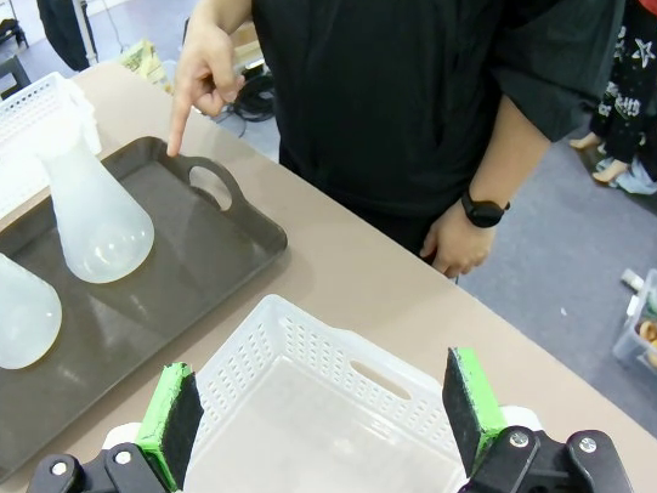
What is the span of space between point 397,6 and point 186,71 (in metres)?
0.23

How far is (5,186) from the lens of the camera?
52.0 cm

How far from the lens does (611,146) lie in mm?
1850

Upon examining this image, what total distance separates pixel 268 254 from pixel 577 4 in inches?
15.61

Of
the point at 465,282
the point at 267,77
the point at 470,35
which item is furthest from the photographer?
the point at 267,77

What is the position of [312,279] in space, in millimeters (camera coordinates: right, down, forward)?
(-16, 34, 443)

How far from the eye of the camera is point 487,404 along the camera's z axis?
0.10 metres

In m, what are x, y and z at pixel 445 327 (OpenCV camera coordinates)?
(0.112, 0.077, 0.410)

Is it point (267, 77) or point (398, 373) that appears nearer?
point (398, 373)

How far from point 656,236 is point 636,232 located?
13.7 cm

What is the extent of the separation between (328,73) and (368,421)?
0.36 metres

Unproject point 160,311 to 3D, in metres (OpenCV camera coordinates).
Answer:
(-0.166, 0.064, 0.413)

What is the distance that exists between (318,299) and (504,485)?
35.9 centimetres

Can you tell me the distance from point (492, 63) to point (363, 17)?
0.14 meters

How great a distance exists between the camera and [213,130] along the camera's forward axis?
1.978ft

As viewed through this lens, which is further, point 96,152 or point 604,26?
point 96,152

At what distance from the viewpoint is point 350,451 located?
33.3 centimetres

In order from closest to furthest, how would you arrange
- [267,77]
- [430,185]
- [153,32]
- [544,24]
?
1. [544,24]
2. [430,185]
3. [267,77]
4. [153,32]

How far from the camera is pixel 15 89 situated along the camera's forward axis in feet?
7.60

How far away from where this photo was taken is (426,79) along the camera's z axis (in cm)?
42.1

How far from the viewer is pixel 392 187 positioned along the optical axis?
54.5 cm

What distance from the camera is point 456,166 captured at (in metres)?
0.52
